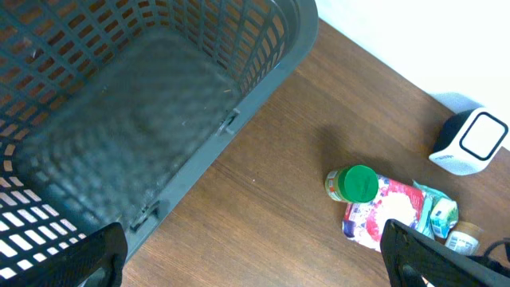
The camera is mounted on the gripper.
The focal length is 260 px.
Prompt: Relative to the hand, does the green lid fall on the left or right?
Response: right

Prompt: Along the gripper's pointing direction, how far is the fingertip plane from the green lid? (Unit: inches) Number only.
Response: 12.0

